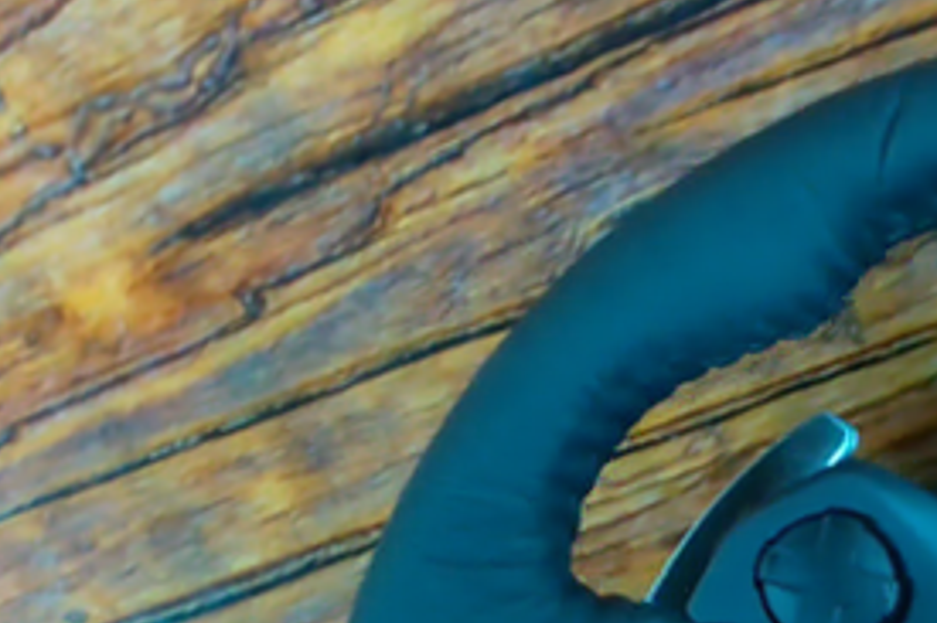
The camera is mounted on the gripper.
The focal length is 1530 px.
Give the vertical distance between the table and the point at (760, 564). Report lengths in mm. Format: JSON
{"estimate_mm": 123}
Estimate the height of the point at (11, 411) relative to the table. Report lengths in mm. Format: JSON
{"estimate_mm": 0}
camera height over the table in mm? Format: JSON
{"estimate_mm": 353}
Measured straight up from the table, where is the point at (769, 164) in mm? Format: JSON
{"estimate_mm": 82}
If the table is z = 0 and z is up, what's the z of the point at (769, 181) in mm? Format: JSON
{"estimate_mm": 84}
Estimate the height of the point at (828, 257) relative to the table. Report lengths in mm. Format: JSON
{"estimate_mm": 87}
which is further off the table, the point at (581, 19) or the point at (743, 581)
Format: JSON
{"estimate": "point at (743, 581)"}
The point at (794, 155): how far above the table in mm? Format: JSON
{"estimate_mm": 83}
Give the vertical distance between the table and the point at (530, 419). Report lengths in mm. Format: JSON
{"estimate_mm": 97}
